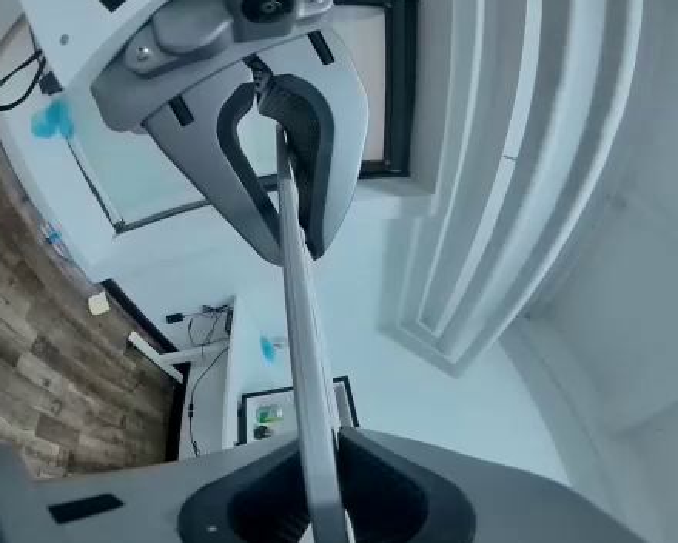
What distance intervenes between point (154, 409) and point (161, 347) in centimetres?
40.5

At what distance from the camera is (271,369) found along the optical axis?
4.424 feet

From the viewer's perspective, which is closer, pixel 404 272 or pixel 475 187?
pixel 475 187

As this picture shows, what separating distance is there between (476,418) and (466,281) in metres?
0.816

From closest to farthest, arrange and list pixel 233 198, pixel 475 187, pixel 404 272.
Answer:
pixel 233 198 < pixel 475 187 < pixel 404 272

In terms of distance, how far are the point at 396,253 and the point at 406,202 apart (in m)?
0.384

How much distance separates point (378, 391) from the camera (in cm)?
127.1

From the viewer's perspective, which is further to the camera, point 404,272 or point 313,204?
point 404,272

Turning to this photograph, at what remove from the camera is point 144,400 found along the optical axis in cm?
100.1

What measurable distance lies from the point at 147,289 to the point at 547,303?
299.6 centimetres

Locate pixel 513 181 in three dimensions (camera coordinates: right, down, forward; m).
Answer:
(0.724, -0.405, 0.848)

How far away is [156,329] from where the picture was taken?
1198 mm

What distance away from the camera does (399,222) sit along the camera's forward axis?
121.6 cm

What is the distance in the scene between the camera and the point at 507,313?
1.036m

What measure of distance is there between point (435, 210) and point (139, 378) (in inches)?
73.71

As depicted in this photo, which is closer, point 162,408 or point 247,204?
point 247,204

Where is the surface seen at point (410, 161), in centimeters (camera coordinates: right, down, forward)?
(37.2, -58.8, 118.6)

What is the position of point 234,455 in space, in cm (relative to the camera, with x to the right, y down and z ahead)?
(-3.9, 6.6, 6.4)

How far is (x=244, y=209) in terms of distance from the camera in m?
0.109

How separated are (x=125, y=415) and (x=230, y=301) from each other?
2.921ft

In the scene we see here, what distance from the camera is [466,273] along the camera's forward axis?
3.958ft

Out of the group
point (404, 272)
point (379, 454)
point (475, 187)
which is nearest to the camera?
point (379, 454)

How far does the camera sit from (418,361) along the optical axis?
140.9 centimetres
